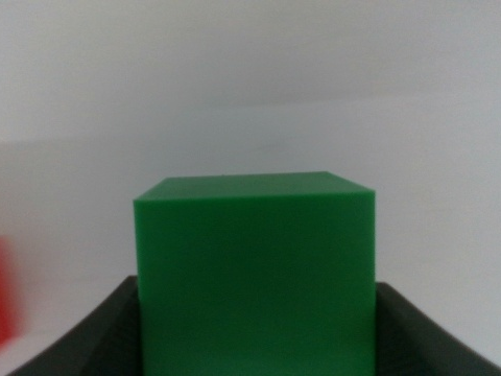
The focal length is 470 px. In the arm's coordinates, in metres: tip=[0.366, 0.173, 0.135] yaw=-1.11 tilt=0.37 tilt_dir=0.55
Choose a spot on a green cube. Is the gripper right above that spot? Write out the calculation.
Green cube: at (254, 273)
Spot straight below the gripper: (255, 313)
Offset right in the image ≈ 0.000 m
Offset up in the image ≈ 0.010 m
Image right, in the arm's axes = (cos(yaw), sin(yaw)) = (cos(-1.11), sin(-1.11)) = (0.445, -0.896)
Image up, in the arm's axes = (-sin(yaw), cos(yaw)) = (0.896, 0.445)
Move = offset right · image right + offset up · image up = 0.000 · (0.445, -0.896) + 0.010 · (0.896, 0.445) = (0.009, 0.004) m
Target = tip + move = (0.366, 0.173) + (0.009, 0.004) = (0.375, 0.177) m
Distance to move = √(0.009² + 0.004²) = 0.010 m
Lined up (within 0.02 m)? 0.010 < 0.02, so yes
